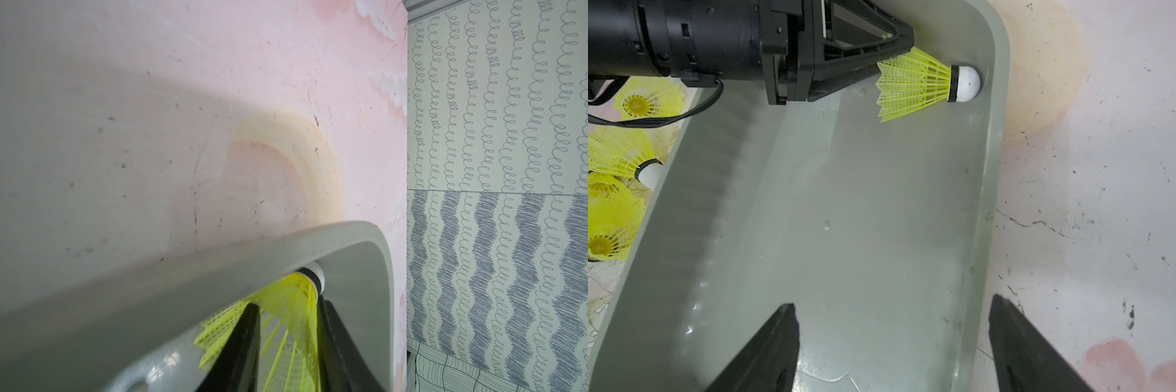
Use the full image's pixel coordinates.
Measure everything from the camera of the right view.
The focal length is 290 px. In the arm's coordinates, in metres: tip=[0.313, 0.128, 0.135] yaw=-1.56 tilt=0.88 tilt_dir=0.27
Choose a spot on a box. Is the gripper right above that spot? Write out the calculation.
Box: pixel (862, 223)
Spot straight below the gripper: (941, 296)
Offset right in the picture ≈ -0.061 m
Offset up in the picture ≈ 0.049 m
Picture right, in the arm's axes = (cos(yaw), sin(yaw)) = (cos(-1.56), sin(-1.56)) = (0.011, -1.000)
Picture up, in the arm's axes = (-sin(yaw), cos(yaw)) = (1.000, 0.011)
Move = offset right · picture right + offset up · picture up = -0.061 · (0.011, -1.000) + 0.049 · (1.000, 0.011) = (0.048, 0.062) m
Goal = tip + move = (0.313, 0.128) + (0.048, 0.062) = (0.361, 0.190) m
Distance to move = √(0.048² + 0.062²) = 0.078 m
Lined up (within 0.02 m)? 0.078 ≥ 0.02, so no
